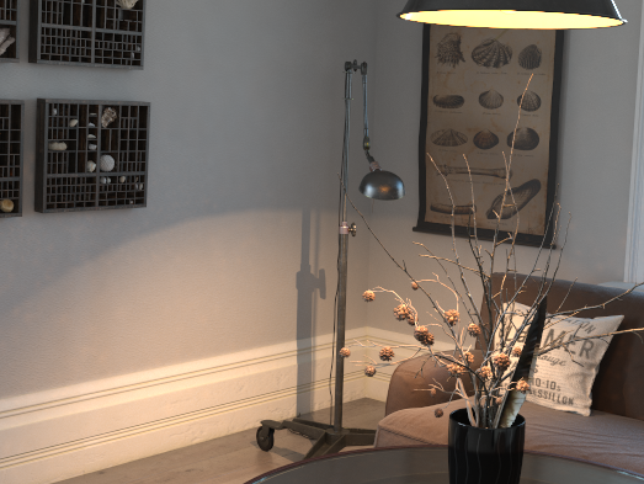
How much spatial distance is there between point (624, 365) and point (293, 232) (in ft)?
5.91

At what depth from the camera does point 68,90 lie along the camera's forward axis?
4130 mm

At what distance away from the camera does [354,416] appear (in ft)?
17.0

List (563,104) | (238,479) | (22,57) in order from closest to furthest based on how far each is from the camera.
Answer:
(22,57), (238,479), (563,104)

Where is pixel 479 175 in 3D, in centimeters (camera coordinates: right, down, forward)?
(72, -30, 495)

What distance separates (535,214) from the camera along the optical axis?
476 cm

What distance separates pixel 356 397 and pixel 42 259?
6.40 feet

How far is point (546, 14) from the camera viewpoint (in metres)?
2.57

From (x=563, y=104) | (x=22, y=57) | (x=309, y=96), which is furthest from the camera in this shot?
(x=309, y=96)

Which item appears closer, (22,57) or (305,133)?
(22,57)

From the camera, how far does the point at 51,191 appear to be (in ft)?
13.3

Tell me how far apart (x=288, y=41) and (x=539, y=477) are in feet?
8.64

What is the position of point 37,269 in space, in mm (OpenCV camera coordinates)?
(-1051, 101, 4117)

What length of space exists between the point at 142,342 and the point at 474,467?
232 cm

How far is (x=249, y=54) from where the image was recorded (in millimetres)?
4766

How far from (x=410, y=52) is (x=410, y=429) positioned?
217 cm

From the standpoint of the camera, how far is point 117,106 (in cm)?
422

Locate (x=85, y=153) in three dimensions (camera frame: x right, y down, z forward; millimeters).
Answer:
(-878, -330, 4133)

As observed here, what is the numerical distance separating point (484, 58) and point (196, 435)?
209 centimetres

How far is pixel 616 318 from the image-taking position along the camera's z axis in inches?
150

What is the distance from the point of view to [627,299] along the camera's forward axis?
153 inches

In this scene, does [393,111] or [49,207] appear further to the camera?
[393,111]
